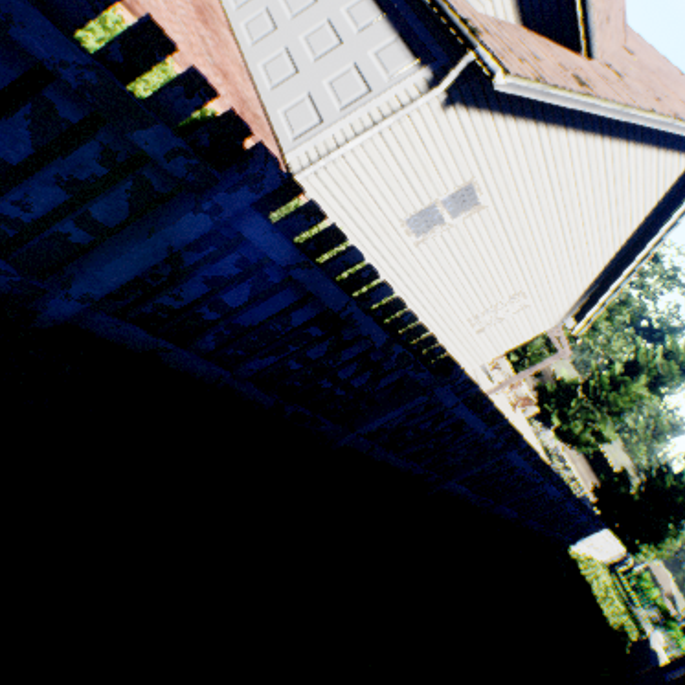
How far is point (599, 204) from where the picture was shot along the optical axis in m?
12.3

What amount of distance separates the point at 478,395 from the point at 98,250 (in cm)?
357

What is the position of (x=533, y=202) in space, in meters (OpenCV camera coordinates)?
(3.82, -2.80, 11.40)

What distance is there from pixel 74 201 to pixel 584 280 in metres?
14.3

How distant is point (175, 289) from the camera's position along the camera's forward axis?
2.56 metres

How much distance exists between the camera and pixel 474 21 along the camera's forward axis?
28.0 ft

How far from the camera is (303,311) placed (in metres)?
3.05

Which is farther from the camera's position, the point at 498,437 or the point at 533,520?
the point at 533,520

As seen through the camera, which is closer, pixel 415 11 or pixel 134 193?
pixel 134 193

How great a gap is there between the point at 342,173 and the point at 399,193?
130cm

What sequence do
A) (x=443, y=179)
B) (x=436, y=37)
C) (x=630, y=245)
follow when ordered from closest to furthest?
(x=436, y=37) < (x=443, y=179) < (x=630, y=245)

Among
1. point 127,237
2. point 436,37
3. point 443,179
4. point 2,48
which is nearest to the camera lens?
point 2,48

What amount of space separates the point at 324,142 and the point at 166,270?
23.7 ft

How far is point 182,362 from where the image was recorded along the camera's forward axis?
9.85 feet

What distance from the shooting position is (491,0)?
348 inches

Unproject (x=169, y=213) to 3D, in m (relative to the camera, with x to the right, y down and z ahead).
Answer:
(-0.63, -0.48, 2.13)

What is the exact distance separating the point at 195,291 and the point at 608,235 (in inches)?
518

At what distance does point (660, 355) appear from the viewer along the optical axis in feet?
134

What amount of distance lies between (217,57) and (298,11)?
2665mm

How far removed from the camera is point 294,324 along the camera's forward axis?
313cm

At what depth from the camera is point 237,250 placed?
2481mm

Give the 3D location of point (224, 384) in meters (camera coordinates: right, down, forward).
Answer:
(-0.65, 0.22, 3.33)

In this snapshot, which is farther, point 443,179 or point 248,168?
point 443,179
